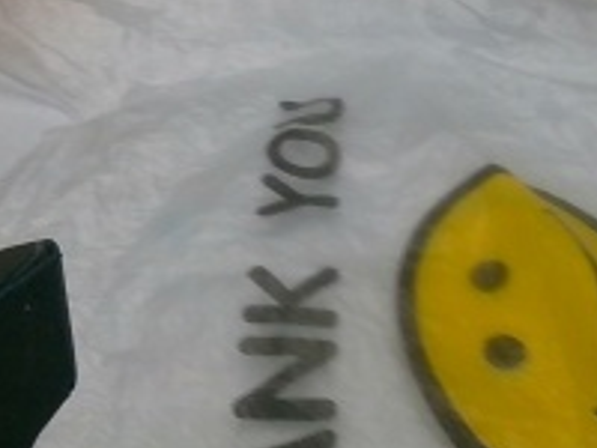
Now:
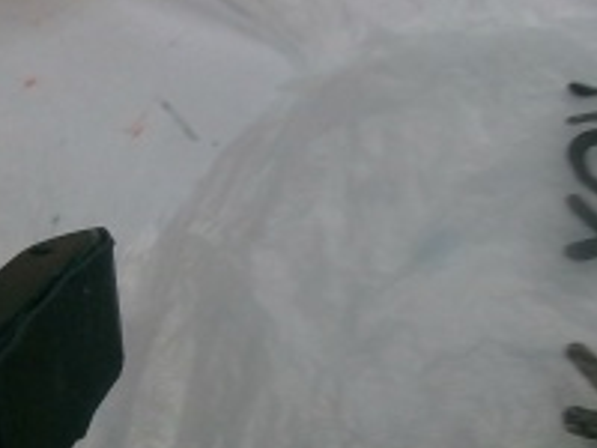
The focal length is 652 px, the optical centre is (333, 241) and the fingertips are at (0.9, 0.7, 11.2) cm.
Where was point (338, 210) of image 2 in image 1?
[90, 208]
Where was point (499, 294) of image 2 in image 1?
[206, 245]
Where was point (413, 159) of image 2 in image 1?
[150, 168]
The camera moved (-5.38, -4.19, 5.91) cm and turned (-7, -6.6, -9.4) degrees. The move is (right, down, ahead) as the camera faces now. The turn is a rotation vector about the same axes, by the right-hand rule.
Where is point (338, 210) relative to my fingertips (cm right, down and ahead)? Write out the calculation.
Match in image 1: (90, 208)
Lens distortion: small
With the camera's turn undone = (90, 208) rotated by (7, 6.6, 9.4) degrees = (184, 97)
Disparity in x = 184 - 338 = -154 px
Pixels from centre = 184 - 333 = -149 px
Depth = (focal length * move right - pixels from centre * move ahead) / disparity = (652 * (-5.38) - (-149) * 5.91) / (-154) = (-3507.76 - (-880.59)) / (-154) = -2627.17 / (-154) = 17.1 cm
Right of the camera = (x - centre x) * depth / focal length = (338 - 333) * 17.1 / 652 = 0.1 cm
Down from the camera = (y - centre y) * depth / focal length = (210 - 241) * 17.1 / 652 = -0.8 cm
Offset = (right, down, depth) - fingertips = (0.1, -0.8, 17.1) - (0.9, 0.7, 11.2) = (-0.8, -1.5, 5.9) cm
Between the fingers? no
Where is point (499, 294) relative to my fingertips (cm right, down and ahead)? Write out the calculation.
Match in image 1: (206, 245)
Lens distortion: small
With the camera's turn undone = (206, 245) rotated by (7, 6.6, 9.4) degrees = (289, 151)
Disparity in x = 289 - 499 = -210 px
Pixels from centre = 289 - 333 = -44 px
Depth = (focal length * move right - pixels from centre * move ahead) / disparity = (652 * (-5.38) - (-44) * 5.91) / (-210) = (-3507.76 - (-260.04)) / (-210) = -3247.72 / (-210) = 15.5 cm
Right of the camera = (x - centre x) * depth / focal length = (499 - 333) * 15.5 / 652 = 3.9 cm
Down from the camera = (y - centre y) * depth / focal length = (294 - 241) * 15.5 / 652 = 1.3 cm
Offset = (right, down, depth) - fingertips = (3.9, 1.3, 15.5) - (0.9, 0.7, 11.2) = (3.0, 0.6, 4.3) cm
Between the fingers? no
